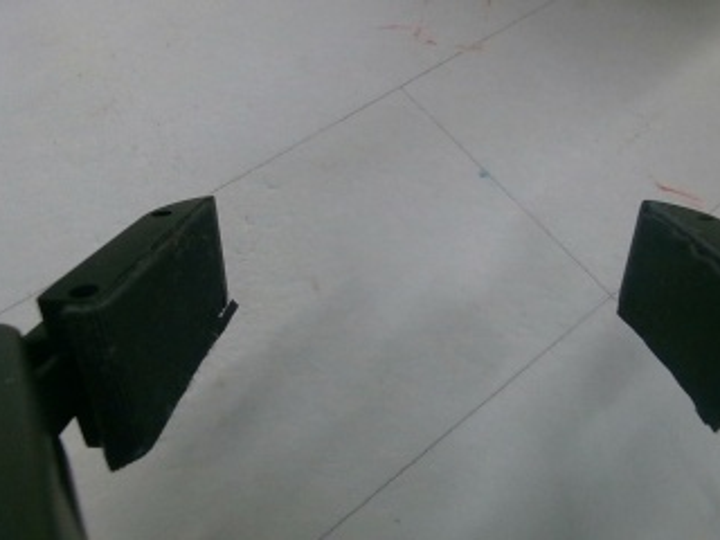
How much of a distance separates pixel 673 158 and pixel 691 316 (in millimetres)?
92

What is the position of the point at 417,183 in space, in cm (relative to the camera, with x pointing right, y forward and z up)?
(1.7, 14.4, 2.6)

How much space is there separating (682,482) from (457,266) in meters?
0.07

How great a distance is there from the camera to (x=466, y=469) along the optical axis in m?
0.11

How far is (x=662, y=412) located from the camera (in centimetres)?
11.1

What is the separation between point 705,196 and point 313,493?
13.5 cm

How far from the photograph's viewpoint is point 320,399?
0.12 m

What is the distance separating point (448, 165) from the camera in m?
0.15

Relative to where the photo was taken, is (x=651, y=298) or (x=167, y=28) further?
(x=167, y=28)

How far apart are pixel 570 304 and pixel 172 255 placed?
0.319 feet

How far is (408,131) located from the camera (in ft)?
0.50

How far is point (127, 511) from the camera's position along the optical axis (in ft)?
0.35

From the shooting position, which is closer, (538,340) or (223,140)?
(538,340)

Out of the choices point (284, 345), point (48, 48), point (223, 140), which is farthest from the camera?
point (48, 48)

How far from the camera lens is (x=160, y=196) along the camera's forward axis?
0.14m

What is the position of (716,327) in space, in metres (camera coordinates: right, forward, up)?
(0.053, 0.069, -0.009)

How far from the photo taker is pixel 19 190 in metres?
0.15

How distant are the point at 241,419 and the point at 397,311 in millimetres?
46

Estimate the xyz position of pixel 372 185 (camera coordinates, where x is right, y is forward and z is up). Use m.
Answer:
(0.004, 0.144, 0.025)

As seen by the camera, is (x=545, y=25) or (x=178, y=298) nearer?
(x=178, y=298)

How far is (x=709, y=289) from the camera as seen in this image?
0.229 ft

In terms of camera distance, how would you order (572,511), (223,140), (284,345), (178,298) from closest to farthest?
(178,298) → (572,511) → (284,345) → (223,140)

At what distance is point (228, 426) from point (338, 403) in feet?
0.09
